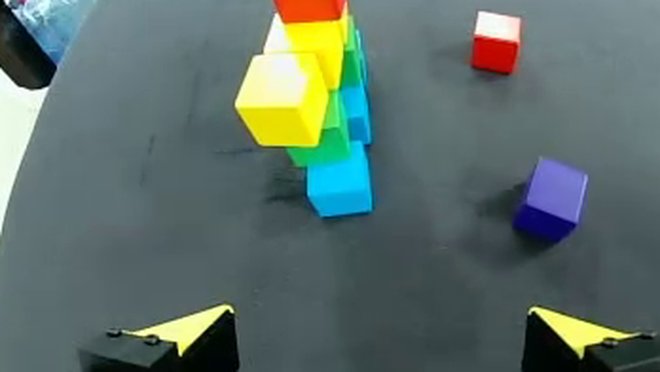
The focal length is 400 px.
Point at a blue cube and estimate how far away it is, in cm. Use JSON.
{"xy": [336, 186], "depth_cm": 20.3}
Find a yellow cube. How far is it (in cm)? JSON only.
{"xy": [281, 93], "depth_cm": 15.9}
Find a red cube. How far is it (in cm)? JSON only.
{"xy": [497, 31], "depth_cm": 24.7}
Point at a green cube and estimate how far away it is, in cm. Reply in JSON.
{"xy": [332, 148], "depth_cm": 19.9}
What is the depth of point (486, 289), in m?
0.20
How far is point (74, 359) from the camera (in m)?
0.19
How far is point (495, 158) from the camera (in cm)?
23.6
